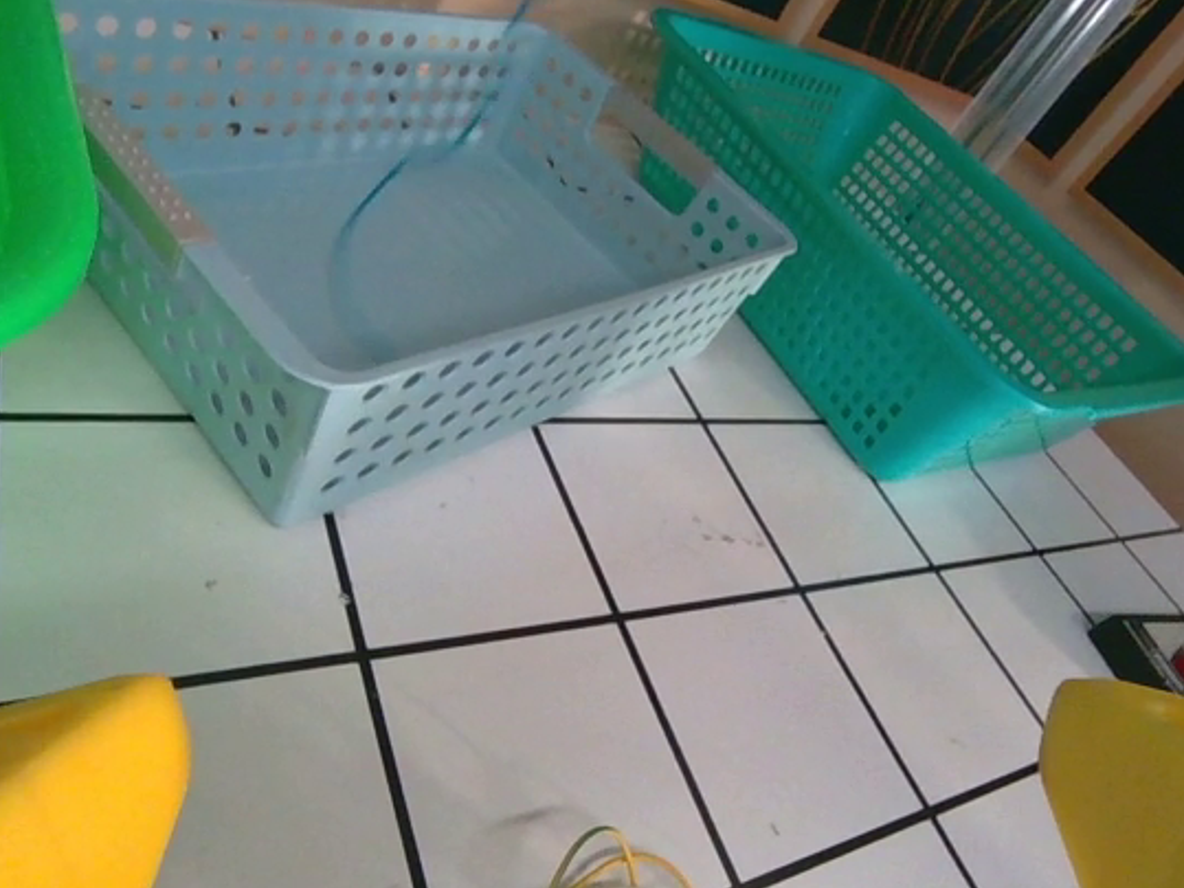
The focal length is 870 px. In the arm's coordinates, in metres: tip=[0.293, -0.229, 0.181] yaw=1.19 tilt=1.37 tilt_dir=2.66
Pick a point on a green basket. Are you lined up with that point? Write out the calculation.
Green basket: at (947, 333)
Spot straight below the gripper: below the image
Error right in the image ≈ 0.202 m
Error up in the image ≈ 0.277 m
Image right, in the arm's axes = (cos(yaw), sin(yaw)) = (cos(1.19), sin(1.19)) = (0.372, 0.928)
Image up, in the arm's axes = (-sin(yaw), cos(yaw)) = (-0.928, 0.372)
Move = error right · image right + error up · image up = 0.202 · (0.372, 0.928) + 0.277 · (-0.928, 0.372) = (-0.182, 0.291) m
Goal = tip + move = (0.293, -0.229) + (-0.182, 0.291) = (0.111, 0.062) m
Length of the move = √((-0.182)² + 0.291²) = 0.343 m
Lined up (within 0.02 m)? 0.343 ≥ 0.02, so no
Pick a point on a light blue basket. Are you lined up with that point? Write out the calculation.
Light blue basket: at (528, 280)
Spot straight below the gripper: below the image
Error right in the image ≈ 0.030 m
Error up in the image ≈ 0.342 m
Image right, in the arm's axes = (cos(yaw), sin(yaw)) = (cos(1.19), sin(1.19)) = (0.372, 0.928)
Image up, in the arm's axes = (-sin(yaw), cos(yaw)) = (-0.928, 0.372)
Move = error right · image right + error up · image up = 0.030 · (0.372, 0.928) + 0.342 · (-0.928, 0.372) = (-0.306, 0.155) m
Goal = tip + move = (0.293, -0.229) + (-0.306, 0.155) = (-0.013, -0.074) m
Length of the move = √((-0.306)² + 0.155²) = 0.343 m
Lined up (within 0.02 m)? 0.343 ≥ 0.02, so no
